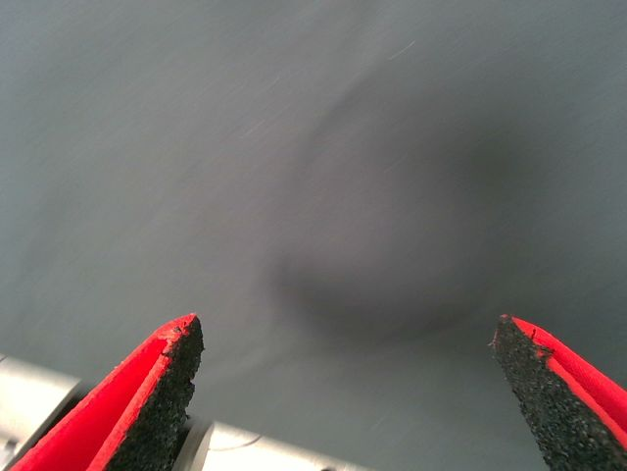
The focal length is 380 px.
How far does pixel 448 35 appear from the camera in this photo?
11.2cm

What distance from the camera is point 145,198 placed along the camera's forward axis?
149mm

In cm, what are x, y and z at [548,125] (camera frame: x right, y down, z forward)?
(7.2, -3.7, 11.7)

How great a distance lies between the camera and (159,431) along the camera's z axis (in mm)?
71

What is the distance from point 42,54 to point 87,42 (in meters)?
0.019

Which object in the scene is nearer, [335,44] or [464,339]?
[335,44]

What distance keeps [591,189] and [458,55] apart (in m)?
0.062

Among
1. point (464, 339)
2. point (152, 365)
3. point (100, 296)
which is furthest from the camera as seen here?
point (100, 296)

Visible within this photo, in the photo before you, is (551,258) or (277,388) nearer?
(551,258)

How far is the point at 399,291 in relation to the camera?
0.483 ft

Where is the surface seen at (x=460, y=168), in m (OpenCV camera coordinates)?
(0.048, -0.025, 0.126)

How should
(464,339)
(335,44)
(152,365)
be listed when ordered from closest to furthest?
(152,365) → (335,44) → (464,339)

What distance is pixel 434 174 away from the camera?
5.03 inches

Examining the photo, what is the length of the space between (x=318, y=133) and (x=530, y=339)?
3.45 inches

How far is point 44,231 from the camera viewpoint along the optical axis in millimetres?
162

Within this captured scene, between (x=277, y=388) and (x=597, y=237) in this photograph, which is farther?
(x=277, y=388)

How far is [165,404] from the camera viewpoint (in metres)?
0.073

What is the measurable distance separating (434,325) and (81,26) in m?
0.167

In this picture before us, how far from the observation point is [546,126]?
0.117 meters

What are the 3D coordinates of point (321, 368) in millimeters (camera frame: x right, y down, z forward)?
(2, 56, 168)

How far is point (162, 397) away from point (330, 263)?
0.282 ft

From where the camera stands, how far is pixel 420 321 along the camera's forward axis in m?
0.151

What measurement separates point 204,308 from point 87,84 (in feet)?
0.318
